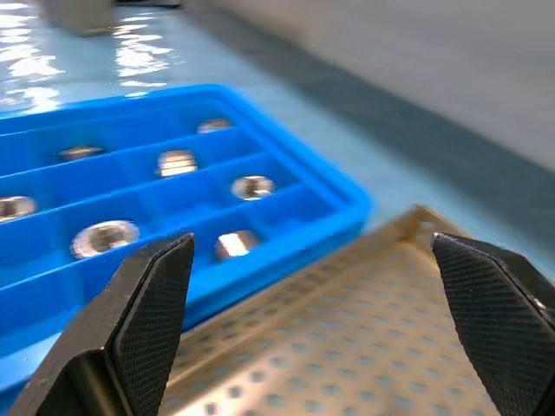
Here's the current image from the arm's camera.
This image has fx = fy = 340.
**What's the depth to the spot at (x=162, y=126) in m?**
Around 0.304 meters.

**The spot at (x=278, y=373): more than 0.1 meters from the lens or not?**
Yes.

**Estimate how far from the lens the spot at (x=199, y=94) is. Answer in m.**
Around 0.317 meters.

